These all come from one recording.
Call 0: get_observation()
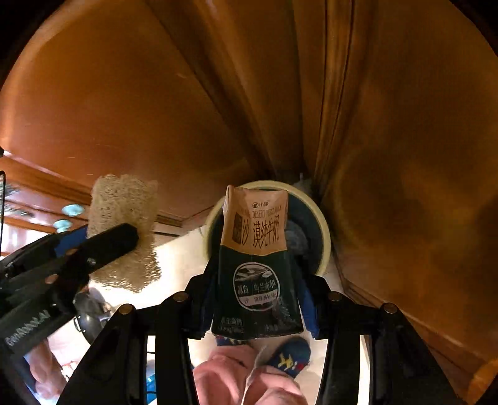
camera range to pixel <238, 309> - 9.1 centimeters
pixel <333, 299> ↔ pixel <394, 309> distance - 3.1 centimeters
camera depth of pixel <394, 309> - 6.2 centimeters
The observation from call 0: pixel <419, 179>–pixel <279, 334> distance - 10.9 centimeters
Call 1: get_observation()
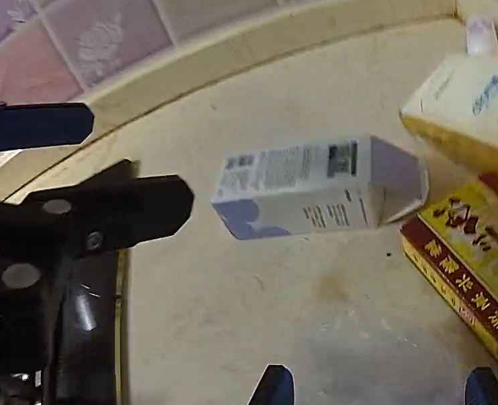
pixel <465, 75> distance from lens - 19.8 centimeters
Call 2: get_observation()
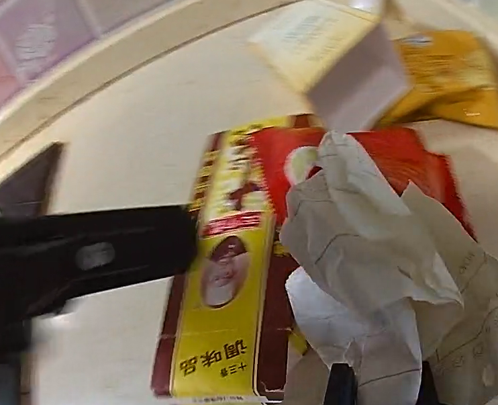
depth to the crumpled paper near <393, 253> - 10.2 centimeters
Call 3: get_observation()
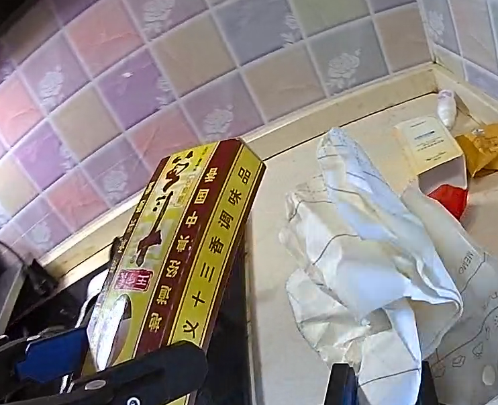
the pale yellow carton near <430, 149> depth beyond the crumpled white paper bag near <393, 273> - 28.7 centimeters
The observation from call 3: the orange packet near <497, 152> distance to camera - 38.1 centimeters
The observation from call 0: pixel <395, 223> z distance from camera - 11.5 centimeters
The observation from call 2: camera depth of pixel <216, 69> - 31.9 centimeters
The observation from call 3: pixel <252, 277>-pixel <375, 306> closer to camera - pixel <375, 306>
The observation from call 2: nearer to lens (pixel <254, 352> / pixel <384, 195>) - pixel <384, 195>
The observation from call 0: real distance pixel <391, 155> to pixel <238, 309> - 12.3 centimeters
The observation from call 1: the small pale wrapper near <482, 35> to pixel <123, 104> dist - 31.8 centimeters
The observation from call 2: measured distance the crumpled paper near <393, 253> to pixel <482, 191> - 10.6 centimeters
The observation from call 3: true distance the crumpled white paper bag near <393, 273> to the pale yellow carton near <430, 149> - 32.8 centimeters
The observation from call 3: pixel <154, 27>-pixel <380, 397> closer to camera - pixel <380, 397>
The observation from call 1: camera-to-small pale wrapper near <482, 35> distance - 27.0 centimeters
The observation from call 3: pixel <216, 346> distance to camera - 40.0 centimeters
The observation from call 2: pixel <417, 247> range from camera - 10.3 centimeters
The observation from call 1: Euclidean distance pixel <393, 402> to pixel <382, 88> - 22.5 centimeters
